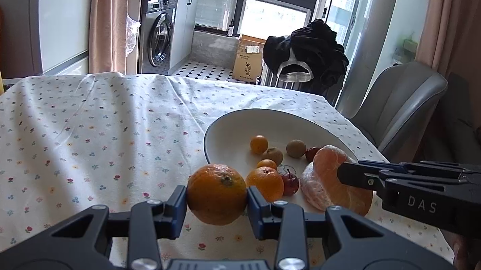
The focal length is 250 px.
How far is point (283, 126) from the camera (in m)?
0.365
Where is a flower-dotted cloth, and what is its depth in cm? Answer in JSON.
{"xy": [58, 146], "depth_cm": 26.6}
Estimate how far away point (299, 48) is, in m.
1.155
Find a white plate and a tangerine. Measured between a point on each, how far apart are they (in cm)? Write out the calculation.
White plate: at (227, 139), depth ≈ 32.0 cm
Tangerine: at (216, 189), depth ≈ 13.1 cm
Gap in the image plane ≈ 2.5 cm
Depth gap = 32.0 - 13.1 = 18.9 cm
Distance = √(gap in the image plane² + depth gap²) = √(2.5² + 18.9²) = 19.1 cm
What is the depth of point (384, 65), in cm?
109.5
